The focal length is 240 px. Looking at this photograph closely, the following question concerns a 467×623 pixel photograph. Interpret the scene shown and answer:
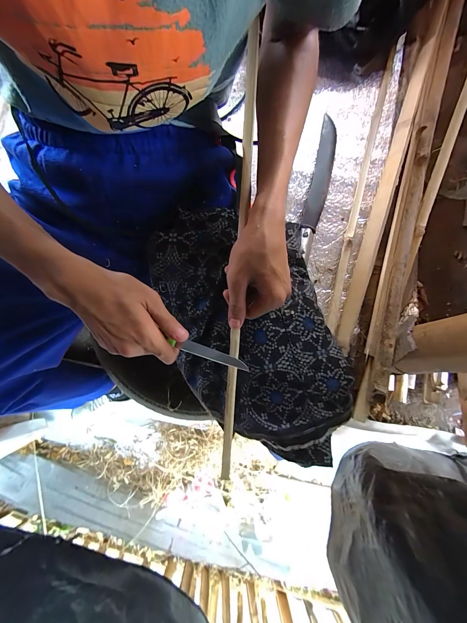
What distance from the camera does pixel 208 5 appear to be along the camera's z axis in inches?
6.92

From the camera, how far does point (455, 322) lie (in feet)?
1.07

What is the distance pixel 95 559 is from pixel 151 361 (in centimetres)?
37.2

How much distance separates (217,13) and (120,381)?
2.087 ft

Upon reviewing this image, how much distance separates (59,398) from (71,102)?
1.915ft

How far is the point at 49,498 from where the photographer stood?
817 mm

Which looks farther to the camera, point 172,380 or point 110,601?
point 172,380

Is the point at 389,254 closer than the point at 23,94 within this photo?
No

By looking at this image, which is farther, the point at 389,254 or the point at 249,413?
the point at 389,254

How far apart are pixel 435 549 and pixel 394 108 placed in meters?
0.82

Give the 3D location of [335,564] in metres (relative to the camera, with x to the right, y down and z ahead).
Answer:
(0.222, 0.550, 0.532)

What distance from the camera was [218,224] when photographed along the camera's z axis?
336mm

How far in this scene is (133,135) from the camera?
11.02 inches

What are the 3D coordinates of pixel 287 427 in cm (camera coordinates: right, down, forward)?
(7.1, 15.4, 32.5)

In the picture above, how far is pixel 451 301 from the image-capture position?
0.49m

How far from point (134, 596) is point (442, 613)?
0.44 metres

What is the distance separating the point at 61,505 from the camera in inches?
32.26

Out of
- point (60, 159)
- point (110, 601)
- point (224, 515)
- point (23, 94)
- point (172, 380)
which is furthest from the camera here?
point (224, 515)

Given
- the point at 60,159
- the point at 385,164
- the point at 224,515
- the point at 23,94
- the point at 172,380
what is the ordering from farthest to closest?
1. the point at 224,515
2. the point at 172,380
3. the point at 385,164
4. the point at 60,159
5. the point at 23,94

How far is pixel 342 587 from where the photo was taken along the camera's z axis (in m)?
0.50

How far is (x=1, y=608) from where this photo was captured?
358 mm

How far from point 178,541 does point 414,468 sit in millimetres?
757

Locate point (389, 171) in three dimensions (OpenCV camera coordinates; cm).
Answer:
(30.5, -27.5, 47.9)
